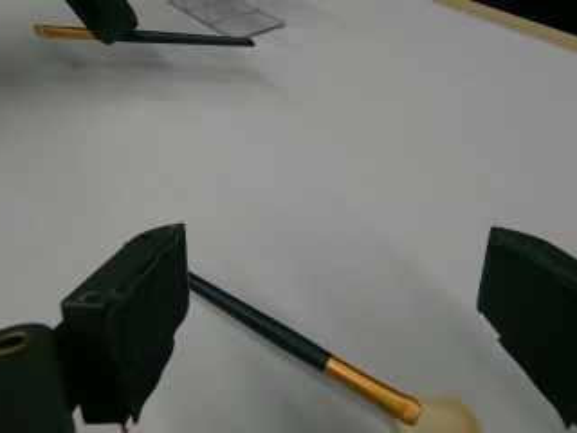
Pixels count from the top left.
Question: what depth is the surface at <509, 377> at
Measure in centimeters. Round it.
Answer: Around 15 cm.

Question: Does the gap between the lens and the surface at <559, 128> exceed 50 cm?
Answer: No.

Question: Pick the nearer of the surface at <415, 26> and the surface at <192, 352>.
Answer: The surface at <192, 352> is closest.

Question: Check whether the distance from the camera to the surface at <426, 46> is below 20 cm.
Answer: No.

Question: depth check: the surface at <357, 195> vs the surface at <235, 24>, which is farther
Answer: The surface at <235, 24> is the farther one.

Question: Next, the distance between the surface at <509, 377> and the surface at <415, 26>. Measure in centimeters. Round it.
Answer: About 33 cm apart.

